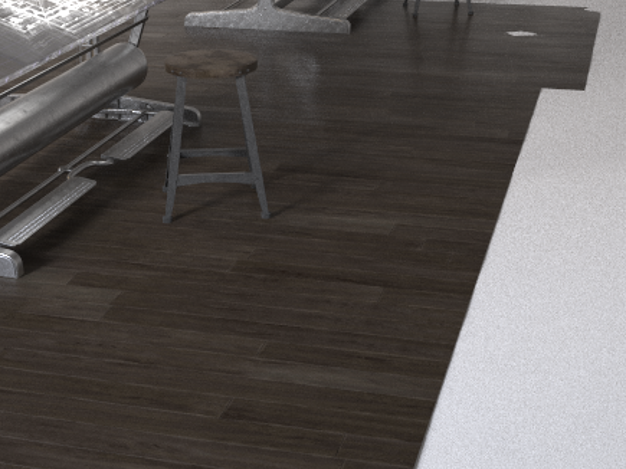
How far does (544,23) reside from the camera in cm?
742

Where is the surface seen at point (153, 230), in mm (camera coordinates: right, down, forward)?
(-534, -12, 4232)

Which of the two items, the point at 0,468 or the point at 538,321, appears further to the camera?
the point at 538,321

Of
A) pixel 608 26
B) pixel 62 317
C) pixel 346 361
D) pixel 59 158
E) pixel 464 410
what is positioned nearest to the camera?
pixel 464 410

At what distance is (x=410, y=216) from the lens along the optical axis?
172 inches

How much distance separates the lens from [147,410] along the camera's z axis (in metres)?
3.08

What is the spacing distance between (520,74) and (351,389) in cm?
343

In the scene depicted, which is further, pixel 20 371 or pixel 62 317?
pixel 62 317

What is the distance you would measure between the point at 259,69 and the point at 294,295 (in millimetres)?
2830

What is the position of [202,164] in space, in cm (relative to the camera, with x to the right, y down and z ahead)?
(-43, -27, 491)

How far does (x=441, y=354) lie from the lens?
3.37 metres

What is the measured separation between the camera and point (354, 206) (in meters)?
4.47

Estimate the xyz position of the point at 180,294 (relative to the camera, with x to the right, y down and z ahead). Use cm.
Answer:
(-39, 18, 374)

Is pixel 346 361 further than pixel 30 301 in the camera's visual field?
No

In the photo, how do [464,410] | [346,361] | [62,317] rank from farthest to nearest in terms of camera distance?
[62,317], [346,361], [464,410]

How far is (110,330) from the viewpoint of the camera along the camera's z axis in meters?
3.50

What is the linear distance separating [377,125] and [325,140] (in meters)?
0.30

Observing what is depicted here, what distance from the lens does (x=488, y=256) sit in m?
4.03

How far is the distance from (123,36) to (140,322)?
387 cm

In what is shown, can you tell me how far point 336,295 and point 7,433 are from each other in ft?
3.73

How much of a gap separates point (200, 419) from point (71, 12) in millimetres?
1850

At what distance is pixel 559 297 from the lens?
374cm

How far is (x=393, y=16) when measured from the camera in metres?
7.63
